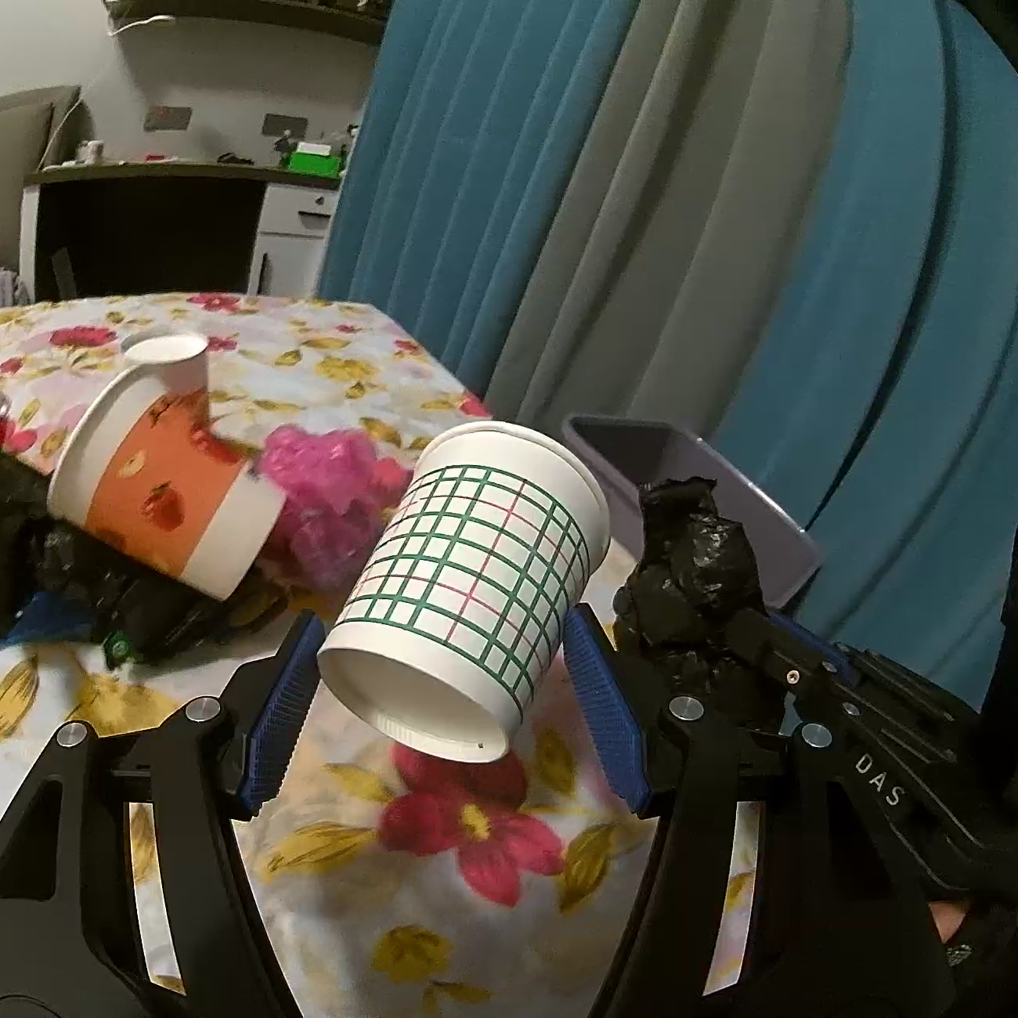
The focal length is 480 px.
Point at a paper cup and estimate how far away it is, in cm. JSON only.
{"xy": [440, 648], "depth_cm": 9.1}
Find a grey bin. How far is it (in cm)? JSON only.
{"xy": [627, 454], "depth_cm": 47.7}
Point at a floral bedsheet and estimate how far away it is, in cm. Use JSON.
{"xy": [413, 882], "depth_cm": 13.0}
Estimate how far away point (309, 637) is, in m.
0.103
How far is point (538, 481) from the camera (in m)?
0.121
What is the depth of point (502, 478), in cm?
11.9
